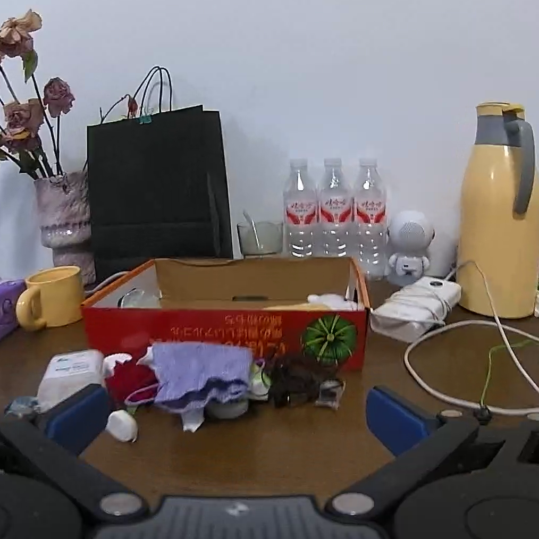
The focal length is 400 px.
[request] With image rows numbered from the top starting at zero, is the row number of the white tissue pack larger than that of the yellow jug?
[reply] yes
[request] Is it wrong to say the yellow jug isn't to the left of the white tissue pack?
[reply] no
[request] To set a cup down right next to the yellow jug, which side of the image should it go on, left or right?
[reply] right
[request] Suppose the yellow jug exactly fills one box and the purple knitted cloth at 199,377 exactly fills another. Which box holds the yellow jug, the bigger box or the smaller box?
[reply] the bigger box
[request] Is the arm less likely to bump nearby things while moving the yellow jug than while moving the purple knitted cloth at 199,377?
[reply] no
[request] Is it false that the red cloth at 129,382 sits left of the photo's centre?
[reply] no
